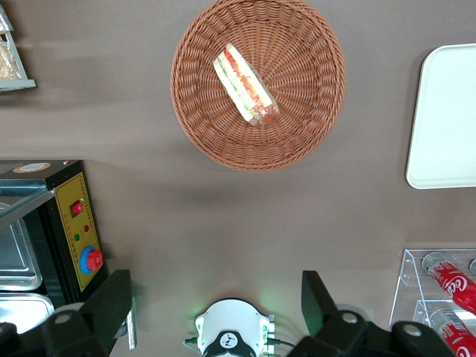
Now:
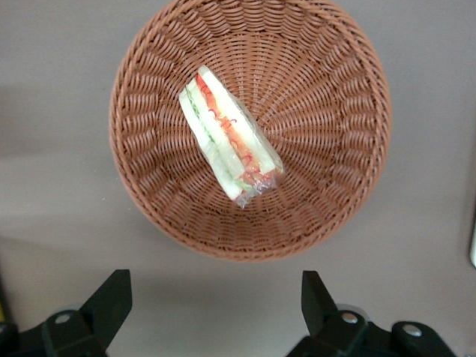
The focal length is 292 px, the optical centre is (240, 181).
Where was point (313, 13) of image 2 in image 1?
[297, 11]
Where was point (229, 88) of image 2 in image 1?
[245, 58]
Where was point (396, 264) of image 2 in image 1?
[356, 181]
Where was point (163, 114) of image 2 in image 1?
[201, 75]
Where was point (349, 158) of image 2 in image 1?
[321, 105]
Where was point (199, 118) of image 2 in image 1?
[227, 76]
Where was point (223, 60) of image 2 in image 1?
[241, 39]
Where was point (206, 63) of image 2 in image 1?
[230, 41]
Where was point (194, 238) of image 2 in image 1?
[221, 156]
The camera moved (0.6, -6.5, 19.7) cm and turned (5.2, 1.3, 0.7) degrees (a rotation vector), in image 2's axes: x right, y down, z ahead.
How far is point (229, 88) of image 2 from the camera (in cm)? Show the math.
Same point in image 1: (245, 58)
Lens distortion: small
Without the rotation = (245, 58) rotated by (-5.2, -1.3, -0.7) degrees = (237, 88)
Parallax in x = 237 − 229 = 8 px, too small to triangulate
Depth ≈ 33.1 cm
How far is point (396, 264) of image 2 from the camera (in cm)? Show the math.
Same point in image 1: (356, 181)
Lens distortion: small
Without the rotation = (356, 181) rotated by (-5.2, -1.3, -0.7) degrees = (349, 206)
Parallax in y = 206 − 264 = -58 px
Pixels from centre = 206 − 181 = 25 px
Depth = (focal length × move down − pixels from centre × move ahead) ÷ parallax = (292 × (-6.5) − 25 × 19.7) ÷ (-58) = (-1898 − 492.5) ÷ (-58) = -2390.5 ÷ (-58) = 41.2 cm
